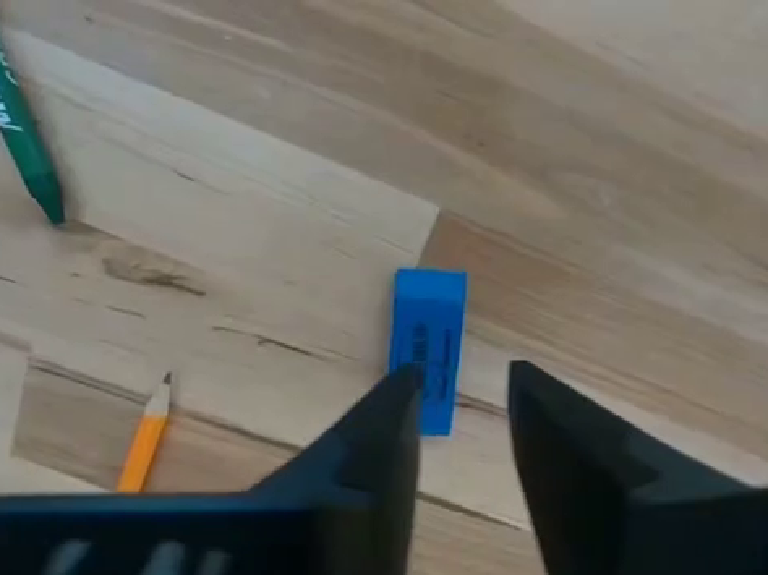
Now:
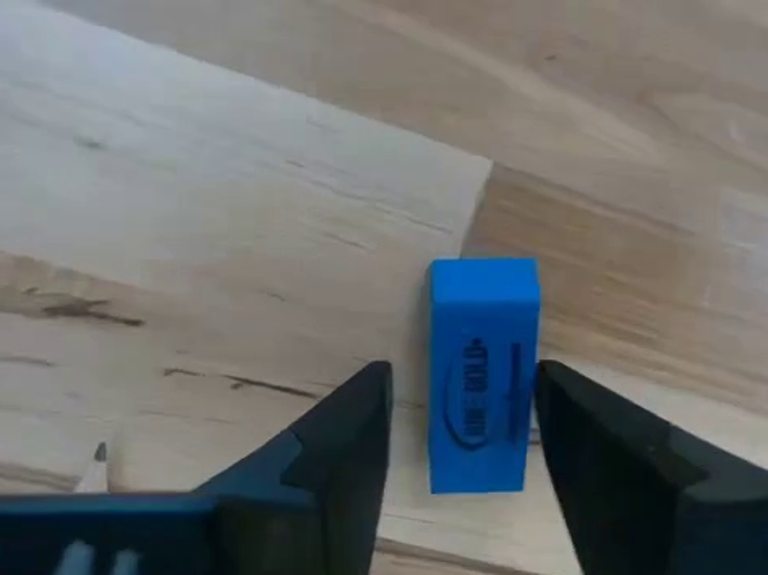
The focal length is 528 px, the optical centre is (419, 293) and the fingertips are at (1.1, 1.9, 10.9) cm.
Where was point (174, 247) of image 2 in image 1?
[231, 247]
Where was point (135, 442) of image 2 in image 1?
[190, 375]
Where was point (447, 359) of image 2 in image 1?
[402, 337]
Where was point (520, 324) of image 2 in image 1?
[452, 317]
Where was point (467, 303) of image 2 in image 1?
[414, 297]
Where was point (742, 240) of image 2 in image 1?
[611, 274]
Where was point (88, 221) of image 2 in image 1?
[179, 225]
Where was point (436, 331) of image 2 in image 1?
[396, 316]
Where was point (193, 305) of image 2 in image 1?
[238, 285]
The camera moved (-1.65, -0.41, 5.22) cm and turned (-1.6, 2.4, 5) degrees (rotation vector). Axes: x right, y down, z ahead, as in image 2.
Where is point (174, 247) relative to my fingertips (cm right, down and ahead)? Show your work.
Match in image 1: (231, 247)
Lens distortion: small
With the camera's turn undone = (231, 247) rotated by (1.6, -2.4, -5) degrees = (201, 249)
Parallax in x = 201 - 174 = 27 px
Pixels from centre = 201 - 419 = -218 px
Depth = (focal length * move right - pixels from centre * move ahead) / parallax = (528 * (-1.65) - (-218) * 5.22) / 27 = (-871.2 - (-1137.96)) / 27 = 266.76 / 27 = 9.9 cm
Right of the camera = (x - centre x) * depth / focal length = (174 - 419) * 9.9 / 528 = -4.6 cm
Down from the camera = (y - centre y) * depth / focal length = (247 - 293) * 9.9 / 528 = -0.9 cm
Offset = (right, down, depth) - fingertips = (-4.6, -0.9, 9.9) - (1.1, 1.9, 10.9) = (-5.7, -2.8, -1.0) cm
Between the fingers? no
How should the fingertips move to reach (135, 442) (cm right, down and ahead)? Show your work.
Match in image 1: (190, 375)
Lens distortion: small
With the camera's turn undone = (190, 375) rotated by (1.6, -2.4, -5) degrees = (172, 382)
Parallax in y = 382 - 442 = -60 px
Pixels from centre = 382 - 293 = 89 px
Depth = (focal length * move down - pixels from centre * move ahead) / parallax = (528 * (-0.41) - 89 * 5.22) / (-60) = (-216.48 - 464.58) / (-60) = -681.06 / (-60) = 11.4 cm
Right of the camera = (x - centre x) * depth / focal length = (135 - 419) * 11.4 / 528 = -6.1 cm
Down from the camera = (y - centre y) * depth / focal length = (442 - 293) * 11.4 / 528 = 3.2 cm
Offset = (right, down, depth) - fingertips = (-6.1, 3.2, 11.4) - (1.1, 1.9, 10.9) = (-7.2, 1.3, 0.5) cm
Between the fingers? no
